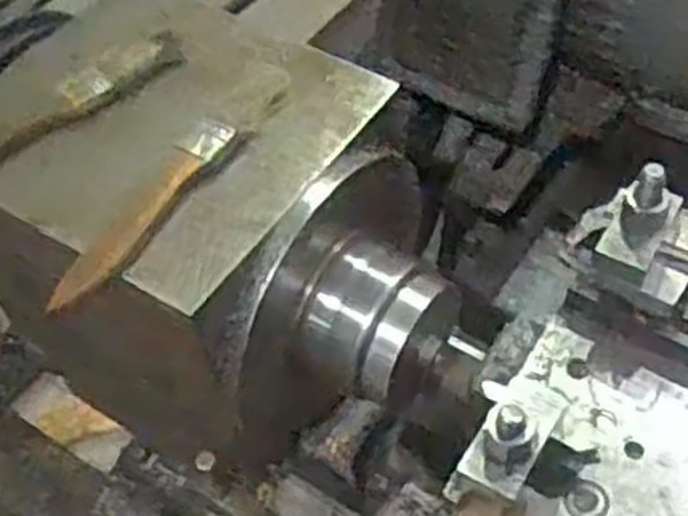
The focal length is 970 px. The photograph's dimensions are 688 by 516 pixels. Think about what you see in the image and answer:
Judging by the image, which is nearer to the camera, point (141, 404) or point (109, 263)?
point (109, 263)

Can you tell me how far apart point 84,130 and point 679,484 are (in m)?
0.32

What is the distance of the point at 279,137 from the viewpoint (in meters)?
0.44

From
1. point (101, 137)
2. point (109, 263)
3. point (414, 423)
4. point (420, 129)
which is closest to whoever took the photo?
point (109, 263)

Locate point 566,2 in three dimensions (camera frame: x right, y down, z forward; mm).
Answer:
(145, -166, 624)

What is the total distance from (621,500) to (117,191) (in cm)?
26.1

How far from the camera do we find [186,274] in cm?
39.9

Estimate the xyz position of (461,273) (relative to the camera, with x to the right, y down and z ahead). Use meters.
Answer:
(0.095, 0.012, 0.778)

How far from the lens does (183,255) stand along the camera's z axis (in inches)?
15.92

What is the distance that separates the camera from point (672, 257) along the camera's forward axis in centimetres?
46.0

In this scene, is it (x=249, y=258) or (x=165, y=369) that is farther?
(x=165, y=369)

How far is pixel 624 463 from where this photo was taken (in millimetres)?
439

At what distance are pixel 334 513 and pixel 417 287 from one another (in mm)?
143

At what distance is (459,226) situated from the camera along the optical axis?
2.540 ft

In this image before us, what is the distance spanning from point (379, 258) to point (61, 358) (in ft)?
0.82

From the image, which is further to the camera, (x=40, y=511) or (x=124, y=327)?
(x=40, y=511)

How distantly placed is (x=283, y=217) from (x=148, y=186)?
0.200 feet

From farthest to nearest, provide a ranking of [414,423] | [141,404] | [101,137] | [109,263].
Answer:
[141,404]
[414,423]
[101,137]
[109,263]

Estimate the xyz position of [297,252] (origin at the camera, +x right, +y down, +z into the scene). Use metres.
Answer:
(-0.020, -0.002, 0.423)

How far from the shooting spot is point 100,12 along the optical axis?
0.51m

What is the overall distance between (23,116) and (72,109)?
0.075 feet

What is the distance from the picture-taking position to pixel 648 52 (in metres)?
0.63

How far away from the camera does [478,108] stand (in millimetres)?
654
